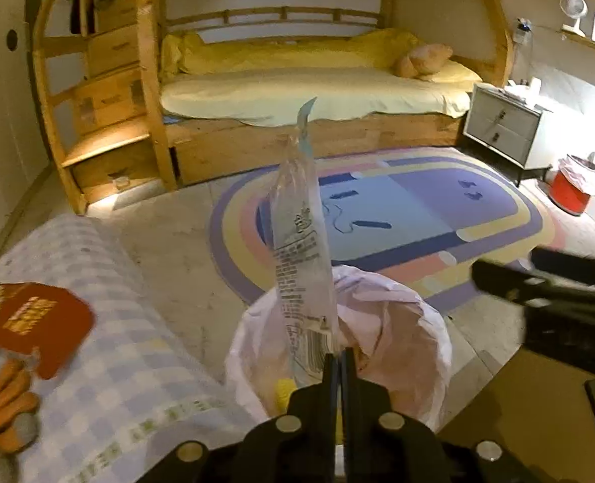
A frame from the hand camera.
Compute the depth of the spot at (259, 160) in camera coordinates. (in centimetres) 127.4 cm
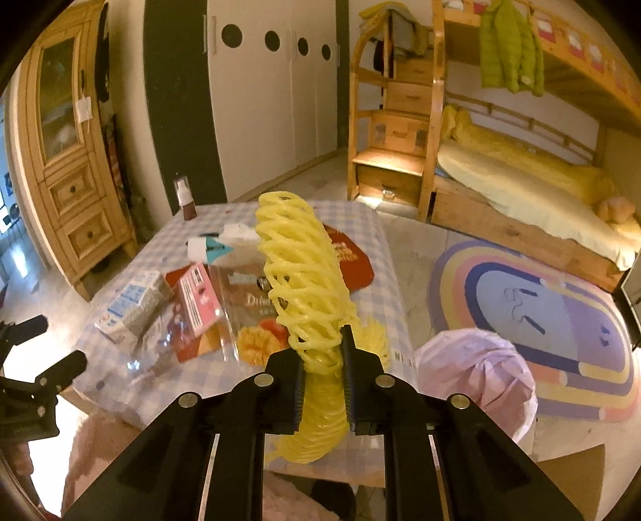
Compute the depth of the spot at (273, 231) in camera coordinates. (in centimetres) 11.8 cm
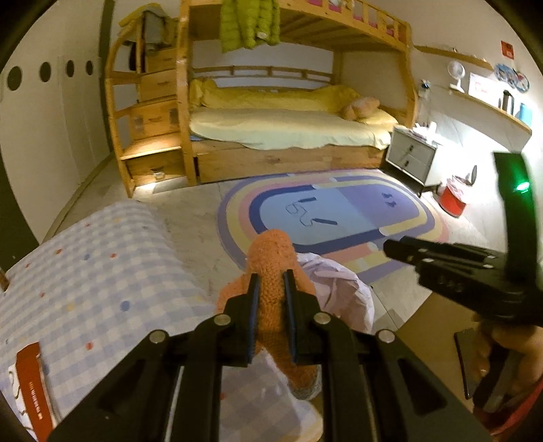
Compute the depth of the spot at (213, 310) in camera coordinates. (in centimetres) 22.9 cm
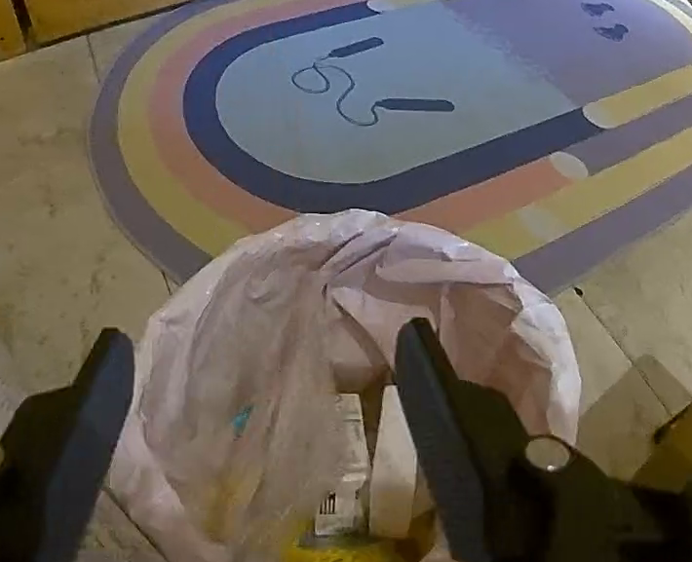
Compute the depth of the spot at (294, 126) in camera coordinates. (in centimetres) 89.2 cm
